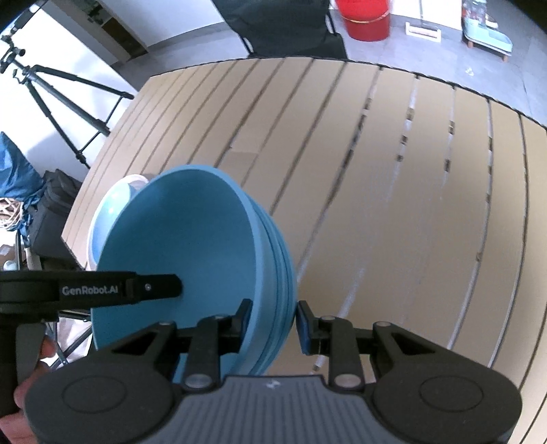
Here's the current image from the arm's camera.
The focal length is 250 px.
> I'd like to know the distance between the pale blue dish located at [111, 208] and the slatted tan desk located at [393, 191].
I'd say 0.436 meters.
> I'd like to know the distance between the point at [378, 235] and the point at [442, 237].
I'd say 0.067 meters.
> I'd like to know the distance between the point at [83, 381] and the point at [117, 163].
I'd say 0.554 meters.
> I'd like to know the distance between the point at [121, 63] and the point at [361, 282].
I'd say 3.676 meters.
